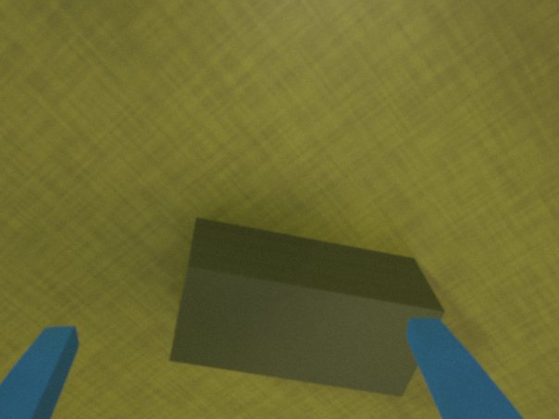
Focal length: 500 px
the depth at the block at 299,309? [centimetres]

18.6 centimetres.

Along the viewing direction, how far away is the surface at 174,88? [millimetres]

182 millimetres.

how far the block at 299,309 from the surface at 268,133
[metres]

0.067 metres.

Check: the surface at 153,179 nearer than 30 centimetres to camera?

Yes.

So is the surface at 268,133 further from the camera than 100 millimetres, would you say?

Yes.

